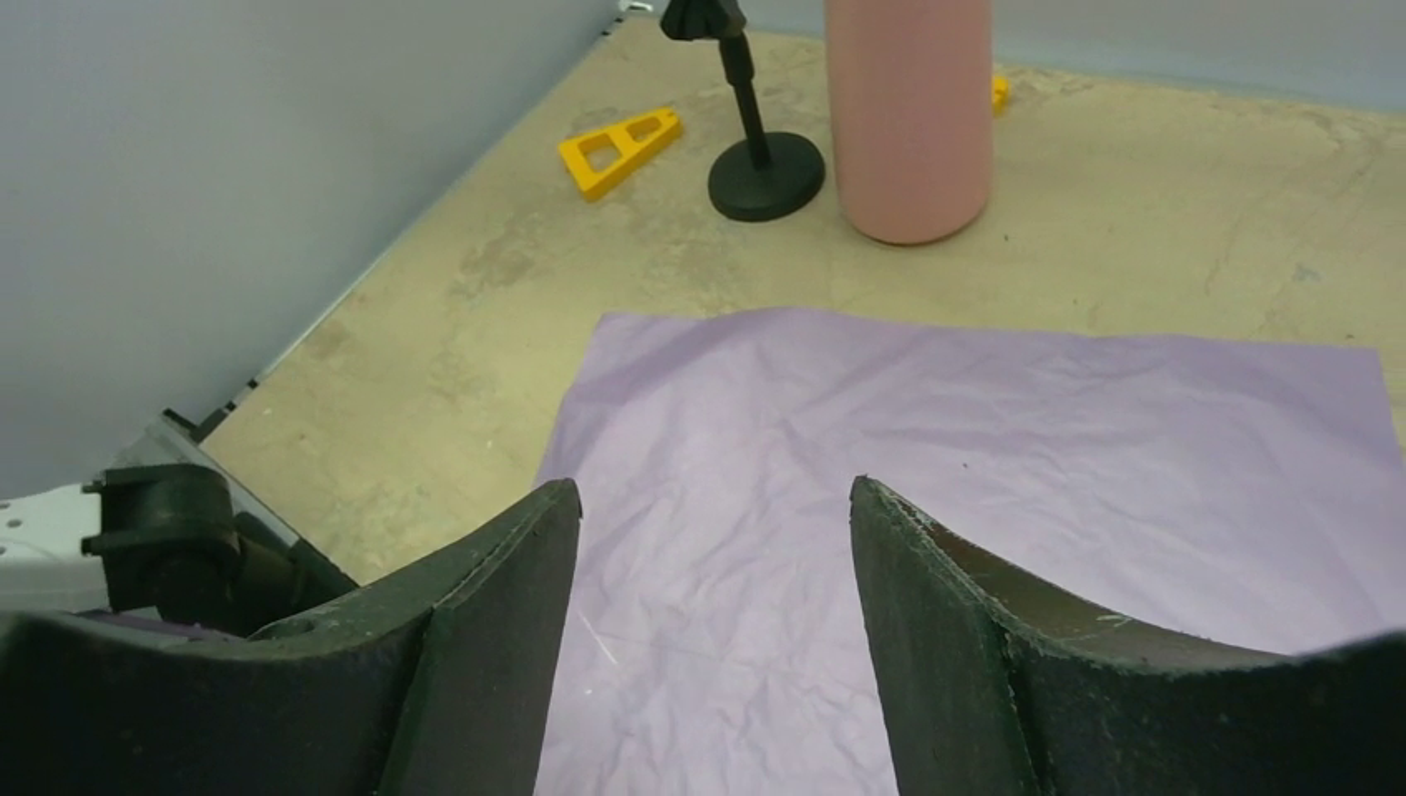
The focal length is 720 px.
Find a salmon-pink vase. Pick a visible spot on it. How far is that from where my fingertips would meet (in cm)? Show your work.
Where the fingertips would meet: pixel (707, 536), depth ≈ 14.8 cm
Salmon-pink vase: pixel (906, 45), depth ≈ 45.0 cm
Forward = object depth − fingertip depth = 45.0 − 14.8 = 30.2 cm
Right of the fingertips ≈ 12.1 cm
Down from the fingertips ≈ -25.4 cm
Distance = √(forward² + right² + down²) = √(30.2² + 12.1² + (-25.4)²) = 41.3 cm
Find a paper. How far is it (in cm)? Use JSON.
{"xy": [1174, 468], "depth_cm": 43.7}
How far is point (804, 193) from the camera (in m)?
0.640
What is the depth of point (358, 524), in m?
0.576
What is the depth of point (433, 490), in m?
0.576
